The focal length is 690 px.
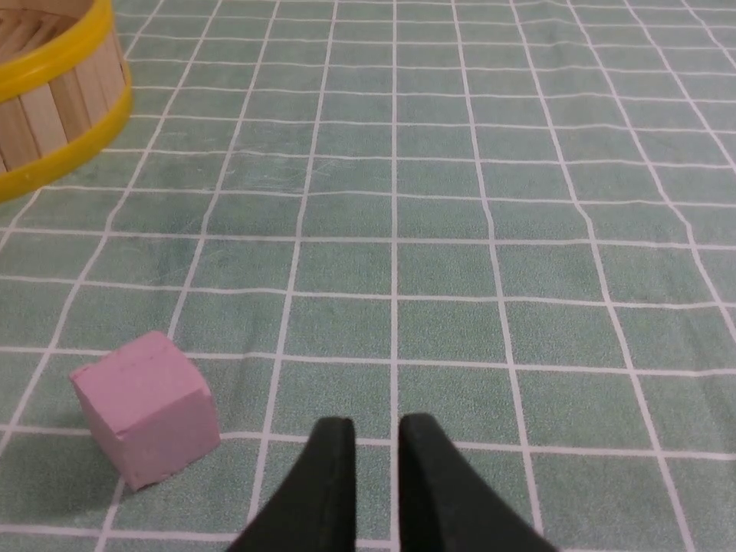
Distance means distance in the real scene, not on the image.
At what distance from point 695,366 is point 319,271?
0.159 meters

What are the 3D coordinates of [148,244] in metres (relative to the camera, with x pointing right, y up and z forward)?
(-0.105, 0.015, 0.329)

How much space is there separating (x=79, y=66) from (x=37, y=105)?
0.105 feet

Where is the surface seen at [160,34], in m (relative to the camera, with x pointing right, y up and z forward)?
(-0.153, 0.178, 0.508)

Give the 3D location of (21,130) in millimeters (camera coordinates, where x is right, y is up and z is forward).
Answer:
(-172, 73, 340)

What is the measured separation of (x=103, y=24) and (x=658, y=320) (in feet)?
1.039

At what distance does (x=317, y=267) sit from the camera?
0.318m

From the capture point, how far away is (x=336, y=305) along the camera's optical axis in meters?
0.299

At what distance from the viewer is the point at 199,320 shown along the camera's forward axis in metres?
0.291

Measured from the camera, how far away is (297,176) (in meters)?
0.375

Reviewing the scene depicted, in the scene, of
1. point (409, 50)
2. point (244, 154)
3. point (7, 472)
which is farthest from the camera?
point (409, 50)

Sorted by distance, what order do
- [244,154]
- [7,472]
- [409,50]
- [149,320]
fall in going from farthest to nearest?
1. [409,50]
2. [244,154]
3. [149,320]
4. [7,472]

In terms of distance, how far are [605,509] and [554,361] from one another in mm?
64

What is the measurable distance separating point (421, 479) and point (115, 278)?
9.81 inches

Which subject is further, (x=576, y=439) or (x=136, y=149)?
(x=136, y=149)

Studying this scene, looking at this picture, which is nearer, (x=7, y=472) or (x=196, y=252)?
(x=7, y=472)

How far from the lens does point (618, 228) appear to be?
345 millimetres

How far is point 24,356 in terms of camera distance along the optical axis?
274 mm

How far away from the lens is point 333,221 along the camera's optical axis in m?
0.344

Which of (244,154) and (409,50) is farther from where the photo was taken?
(409,50)

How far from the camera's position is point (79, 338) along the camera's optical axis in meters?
0.282

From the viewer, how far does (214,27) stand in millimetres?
517

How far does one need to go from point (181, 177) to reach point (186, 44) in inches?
6.72
